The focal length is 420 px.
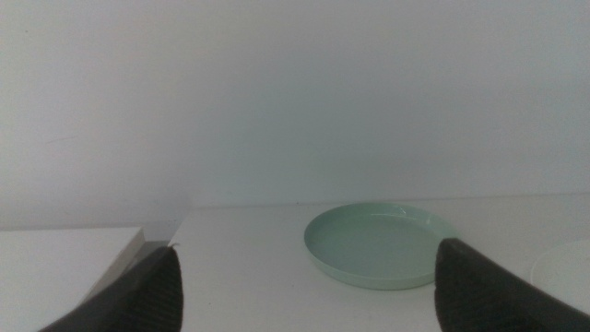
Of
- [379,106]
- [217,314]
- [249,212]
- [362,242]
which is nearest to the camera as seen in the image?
[217,314]

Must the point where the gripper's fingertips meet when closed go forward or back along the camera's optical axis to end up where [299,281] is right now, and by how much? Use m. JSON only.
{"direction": "forward", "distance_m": 0.343}

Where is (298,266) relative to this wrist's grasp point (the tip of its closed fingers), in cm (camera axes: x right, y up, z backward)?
(-0.5, -8.7, -37.3)

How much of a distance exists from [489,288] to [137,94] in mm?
596

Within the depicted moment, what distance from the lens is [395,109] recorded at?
0.603m

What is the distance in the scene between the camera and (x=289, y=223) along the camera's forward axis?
593mm

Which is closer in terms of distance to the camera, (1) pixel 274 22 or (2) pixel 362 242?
(2) pixel 362 242

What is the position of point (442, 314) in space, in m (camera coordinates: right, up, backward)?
(0.039, -0.040, -0.115)

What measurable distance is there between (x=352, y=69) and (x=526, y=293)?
52.6 cm

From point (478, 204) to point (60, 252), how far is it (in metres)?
0.584

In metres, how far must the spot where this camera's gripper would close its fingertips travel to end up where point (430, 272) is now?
0.349

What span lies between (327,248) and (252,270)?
0.097m

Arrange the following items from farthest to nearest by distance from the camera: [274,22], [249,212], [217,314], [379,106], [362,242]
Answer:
[249,212]
[379,106]
[274,22]
[362,242]
[217,314]

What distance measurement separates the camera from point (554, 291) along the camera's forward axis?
1.330ft

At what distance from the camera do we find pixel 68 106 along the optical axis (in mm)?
610

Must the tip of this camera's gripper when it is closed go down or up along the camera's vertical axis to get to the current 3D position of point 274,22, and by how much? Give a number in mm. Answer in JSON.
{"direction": "up", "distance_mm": 225}

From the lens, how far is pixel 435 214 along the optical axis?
23.33 inches

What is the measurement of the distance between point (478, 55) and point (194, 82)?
39.7 centimetres

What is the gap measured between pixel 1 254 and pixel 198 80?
351mm

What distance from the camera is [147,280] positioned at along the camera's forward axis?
0.095 meters

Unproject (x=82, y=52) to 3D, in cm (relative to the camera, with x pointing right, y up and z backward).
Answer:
(-30.2, 16.1, -58.3)

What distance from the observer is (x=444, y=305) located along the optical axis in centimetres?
11.2

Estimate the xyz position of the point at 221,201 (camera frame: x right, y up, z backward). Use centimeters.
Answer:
(-12.3, -5.3, -66.0)

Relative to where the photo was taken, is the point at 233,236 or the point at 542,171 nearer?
the point at 233,236

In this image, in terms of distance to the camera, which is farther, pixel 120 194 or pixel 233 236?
pixel 120 194

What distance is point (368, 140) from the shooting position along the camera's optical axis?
0.620 metres

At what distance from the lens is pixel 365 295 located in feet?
1.414
